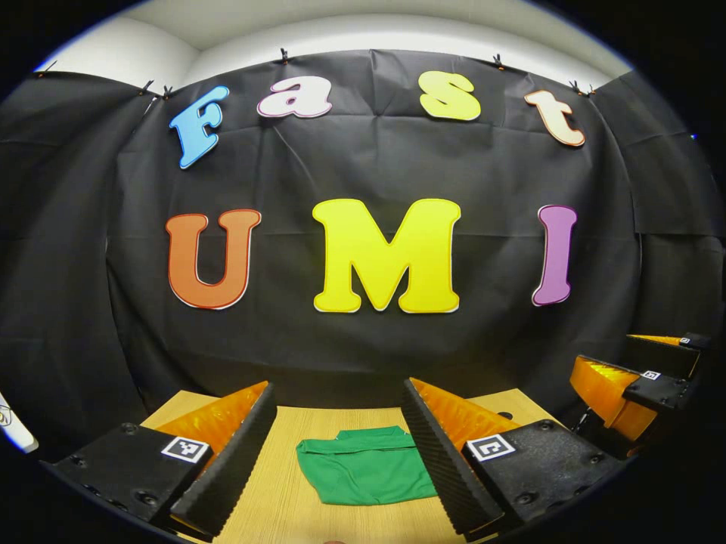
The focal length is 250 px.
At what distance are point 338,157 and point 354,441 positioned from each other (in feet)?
2.635

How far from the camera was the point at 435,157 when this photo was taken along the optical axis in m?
0.556

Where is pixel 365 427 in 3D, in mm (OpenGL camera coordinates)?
(15, -460, -513)

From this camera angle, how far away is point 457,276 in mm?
585

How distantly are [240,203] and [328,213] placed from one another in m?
0.242

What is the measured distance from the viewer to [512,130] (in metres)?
0.555

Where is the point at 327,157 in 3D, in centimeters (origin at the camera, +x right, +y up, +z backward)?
(-8.7, 33.4, -55.4)

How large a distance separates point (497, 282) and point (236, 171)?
0.790 meters

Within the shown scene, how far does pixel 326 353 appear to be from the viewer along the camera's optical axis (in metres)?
0.568

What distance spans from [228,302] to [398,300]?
0.433 metres

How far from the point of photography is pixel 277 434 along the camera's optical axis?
1.488ft

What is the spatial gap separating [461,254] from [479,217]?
0.125 meters

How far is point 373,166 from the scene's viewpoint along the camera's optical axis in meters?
0.554

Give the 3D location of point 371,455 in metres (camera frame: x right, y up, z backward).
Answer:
(0.030, -0.468, -0.395)

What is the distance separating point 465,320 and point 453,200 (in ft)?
1.176

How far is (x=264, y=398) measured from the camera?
10.8 centimetres

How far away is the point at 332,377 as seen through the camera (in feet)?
1.880

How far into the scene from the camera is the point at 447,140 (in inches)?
21.69
